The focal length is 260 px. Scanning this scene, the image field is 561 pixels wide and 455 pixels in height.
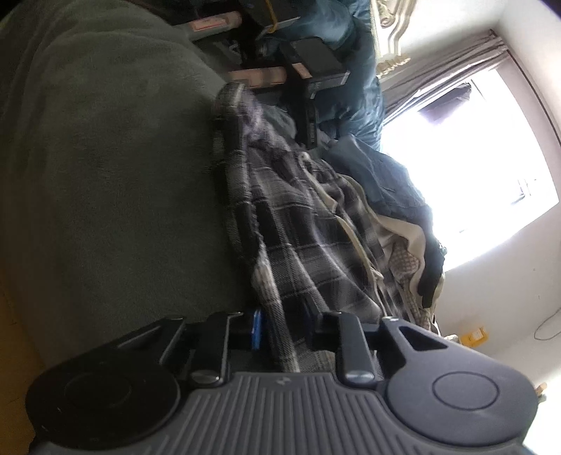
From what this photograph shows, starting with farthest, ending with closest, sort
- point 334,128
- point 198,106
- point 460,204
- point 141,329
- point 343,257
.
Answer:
point 460,204 → point 334,128 → point 343,257 → point 198,106 → point 141,329

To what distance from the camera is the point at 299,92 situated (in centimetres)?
31.6

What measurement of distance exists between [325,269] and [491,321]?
283.5 centimetres

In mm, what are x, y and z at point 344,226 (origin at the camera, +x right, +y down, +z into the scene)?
(67, -13, 280)

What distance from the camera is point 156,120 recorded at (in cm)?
13.7

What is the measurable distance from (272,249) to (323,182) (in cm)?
21.0

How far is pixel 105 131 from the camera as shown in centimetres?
11.2

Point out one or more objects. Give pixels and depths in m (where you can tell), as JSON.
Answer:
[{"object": "bright window", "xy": [473, 157]}, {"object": "grey blanket", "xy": [105, 175], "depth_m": 0.108}]

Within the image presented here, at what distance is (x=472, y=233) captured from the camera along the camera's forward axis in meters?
2.419

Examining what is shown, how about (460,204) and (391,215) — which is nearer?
(391,215)

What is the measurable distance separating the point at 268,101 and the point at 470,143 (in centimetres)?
277.2

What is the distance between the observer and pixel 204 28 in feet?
0.779

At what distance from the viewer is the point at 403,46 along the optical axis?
4.369ft

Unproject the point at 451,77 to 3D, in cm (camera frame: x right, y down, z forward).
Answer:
(156.5, -149.2, 168.7)

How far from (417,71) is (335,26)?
6.591ft

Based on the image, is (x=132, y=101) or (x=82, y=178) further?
(x=132, y=101)

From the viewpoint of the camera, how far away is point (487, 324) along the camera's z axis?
76.24 inches

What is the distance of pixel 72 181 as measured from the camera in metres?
0.093
